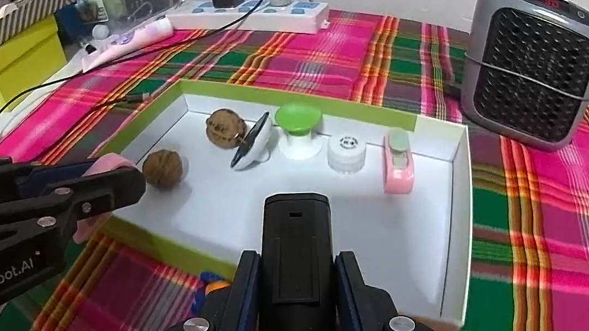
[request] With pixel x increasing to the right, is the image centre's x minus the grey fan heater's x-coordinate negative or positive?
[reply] negative
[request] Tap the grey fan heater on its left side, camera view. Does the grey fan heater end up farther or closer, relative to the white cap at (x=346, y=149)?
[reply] farther
